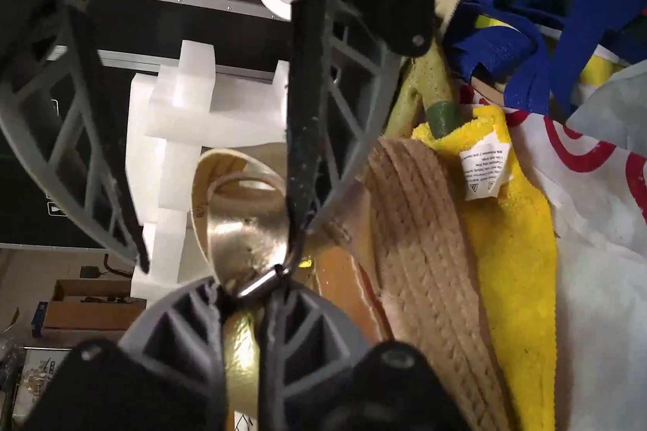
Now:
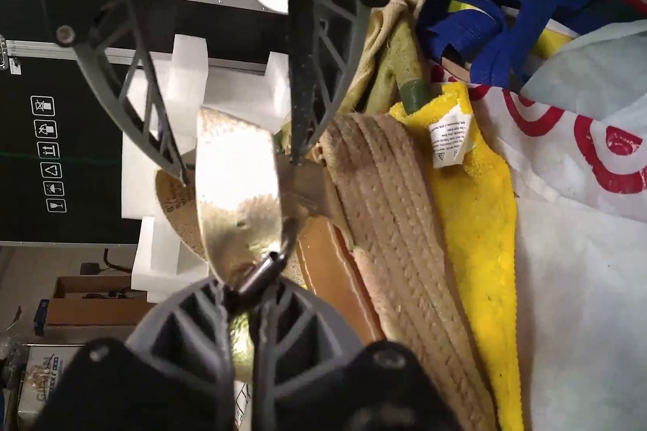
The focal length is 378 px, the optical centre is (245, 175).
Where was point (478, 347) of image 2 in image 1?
[513, 404]
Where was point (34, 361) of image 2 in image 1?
[31, 365]
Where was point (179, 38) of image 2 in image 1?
[186, 44]
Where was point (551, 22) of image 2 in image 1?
[598, 48]
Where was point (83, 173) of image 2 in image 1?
hidden
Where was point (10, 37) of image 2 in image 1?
hidden
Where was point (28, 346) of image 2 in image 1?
[25, 349]
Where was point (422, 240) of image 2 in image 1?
[456, 285]
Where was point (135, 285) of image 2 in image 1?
[135, 292]
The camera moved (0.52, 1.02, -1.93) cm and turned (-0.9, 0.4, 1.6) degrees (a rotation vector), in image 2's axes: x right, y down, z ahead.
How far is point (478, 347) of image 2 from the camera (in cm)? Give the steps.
Same point in image 1: (513, 404)
Lens distortion: too large to triangulate
Depth by eye: about 14.4 cm
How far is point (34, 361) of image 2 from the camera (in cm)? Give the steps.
Same point in image 1: (31, 365)
Lens distortion: too large to triangulate
Depth by eye: about 199.9 cm
